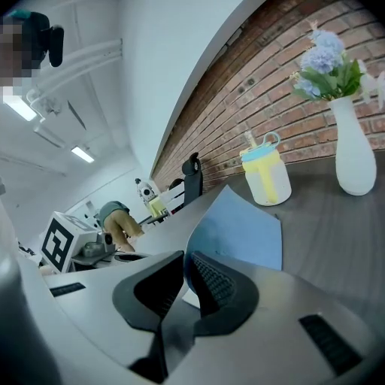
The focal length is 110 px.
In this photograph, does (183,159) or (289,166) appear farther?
(183,159)

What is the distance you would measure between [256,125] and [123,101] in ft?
8.555

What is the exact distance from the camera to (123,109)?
2033mm

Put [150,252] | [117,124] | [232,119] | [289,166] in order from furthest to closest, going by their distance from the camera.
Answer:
[117,124] > [232,119] > [289,166] > [150,252]

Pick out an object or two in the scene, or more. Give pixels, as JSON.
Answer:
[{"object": "blue cover", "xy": [241, 229]}]

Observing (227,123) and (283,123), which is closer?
(283,123)

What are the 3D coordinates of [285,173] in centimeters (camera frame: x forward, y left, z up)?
(26.1, -25.9, 5.2)

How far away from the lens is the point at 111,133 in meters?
2.751

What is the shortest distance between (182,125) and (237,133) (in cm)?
62.6

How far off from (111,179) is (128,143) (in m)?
1.517

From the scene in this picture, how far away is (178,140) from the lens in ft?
4.116

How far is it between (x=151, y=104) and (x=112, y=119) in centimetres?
230.7

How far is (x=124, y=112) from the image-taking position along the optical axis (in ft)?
6.763

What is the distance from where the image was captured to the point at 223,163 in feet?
2.880

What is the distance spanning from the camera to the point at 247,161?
0.949ft

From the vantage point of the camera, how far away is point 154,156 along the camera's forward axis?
74.81 inches

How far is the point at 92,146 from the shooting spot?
261.2 cm

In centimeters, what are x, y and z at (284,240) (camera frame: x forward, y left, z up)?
(17.3, -17.7, -9.0)
